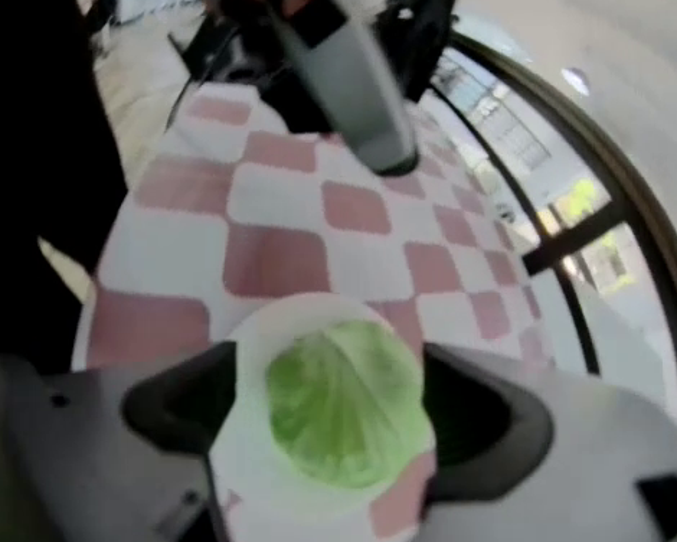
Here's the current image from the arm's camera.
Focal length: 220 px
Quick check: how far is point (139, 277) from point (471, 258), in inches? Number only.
14.4
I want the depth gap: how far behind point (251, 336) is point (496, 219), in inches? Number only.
10.0
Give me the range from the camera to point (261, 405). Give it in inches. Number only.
4.8
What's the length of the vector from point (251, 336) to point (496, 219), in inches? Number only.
18.7
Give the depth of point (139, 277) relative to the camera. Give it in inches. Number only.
4.6
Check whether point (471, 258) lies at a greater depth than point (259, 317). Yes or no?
Yes
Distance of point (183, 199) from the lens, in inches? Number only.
5.8
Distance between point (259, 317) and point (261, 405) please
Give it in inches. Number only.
2.2
